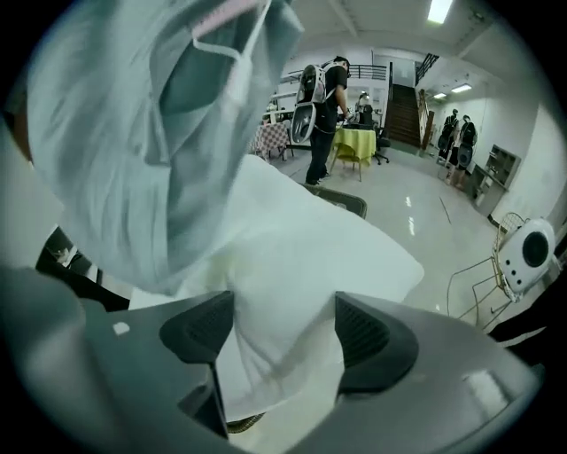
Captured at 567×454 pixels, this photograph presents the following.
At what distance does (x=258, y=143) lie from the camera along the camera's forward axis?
216.7cm

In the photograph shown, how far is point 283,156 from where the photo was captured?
2.686m

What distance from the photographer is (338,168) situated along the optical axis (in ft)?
7.197

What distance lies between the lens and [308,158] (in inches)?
106.62

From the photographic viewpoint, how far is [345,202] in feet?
1.305

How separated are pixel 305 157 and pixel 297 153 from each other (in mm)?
371

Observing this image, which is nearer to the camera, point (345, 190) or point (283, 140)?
point (345, 190)

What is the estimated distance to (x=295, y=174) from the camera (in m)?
2.165

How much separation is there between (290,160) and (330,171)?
40.19 inches

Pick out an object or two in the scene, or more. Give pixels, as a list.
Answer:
- pillow (301, 257)
- pillowcase (151, 133)

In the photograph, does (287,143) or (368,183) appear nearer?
(368,183)

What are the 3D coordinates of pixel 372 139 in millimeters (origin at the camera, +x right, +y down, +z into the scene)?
(1151, -1117, 1339)

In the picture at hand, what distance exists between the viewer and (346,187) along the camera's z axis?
1.715 metres

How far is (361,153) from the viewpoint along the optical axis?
4.701 ft

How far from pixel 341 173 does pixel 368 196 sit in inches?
28.83

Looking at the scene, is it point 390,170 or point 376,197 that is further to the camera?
point 390,170

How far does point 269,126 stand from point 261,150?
45.6cm

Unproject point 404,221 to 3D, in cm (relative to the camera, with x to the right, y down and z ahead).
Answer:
(132.8, -6.2, 115.8)
